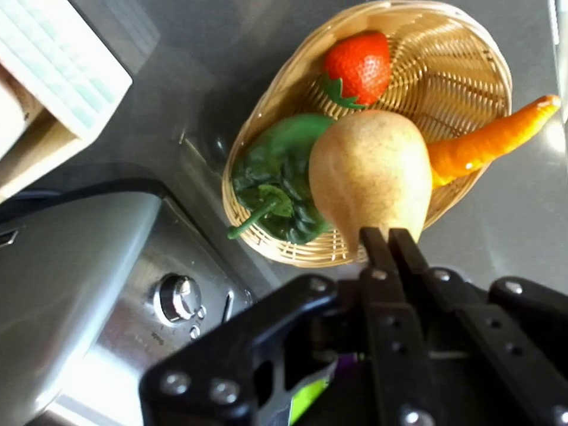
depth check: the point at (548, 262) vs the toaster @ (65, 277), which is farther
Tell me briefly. Farther: the point at (548, 262)
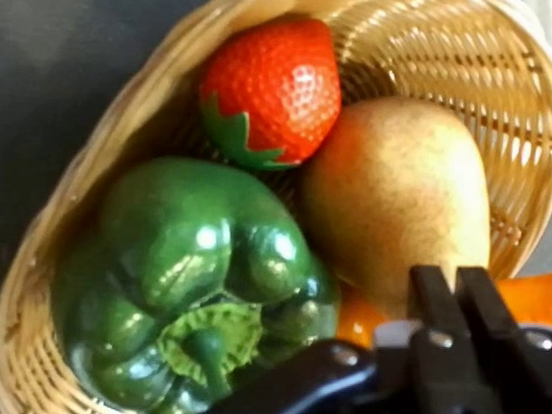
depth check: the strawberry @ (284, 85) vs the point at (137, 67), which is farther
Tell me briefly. Farther: the point at (137, 67)
